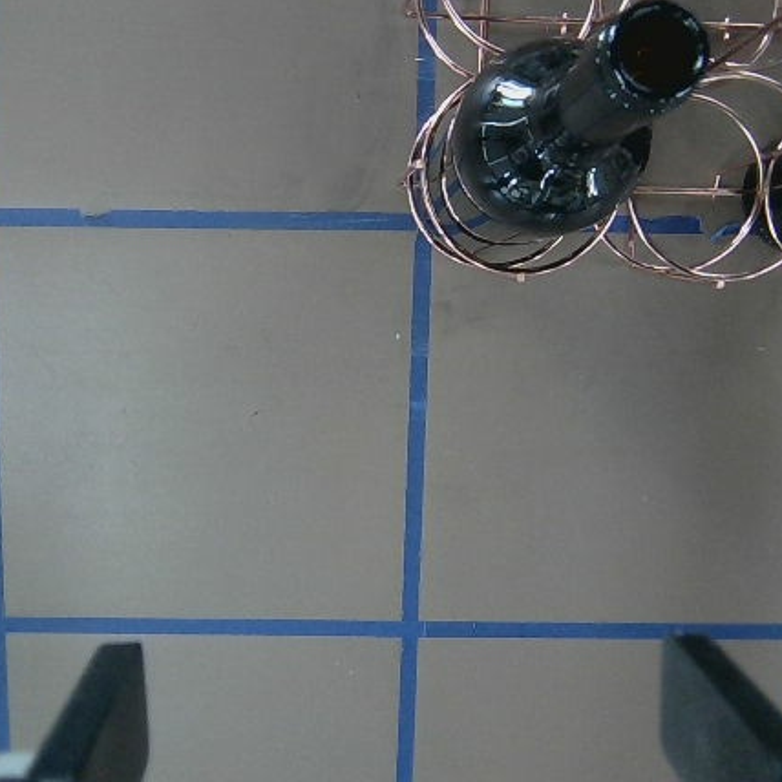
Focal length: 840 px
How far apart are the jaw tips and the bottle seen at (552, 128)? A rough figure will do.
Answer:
18 centimeters
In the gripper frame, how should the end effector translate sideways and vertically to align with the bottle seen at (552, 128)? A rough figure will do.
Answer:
right: 6 centimeters and up: 12 centimeters
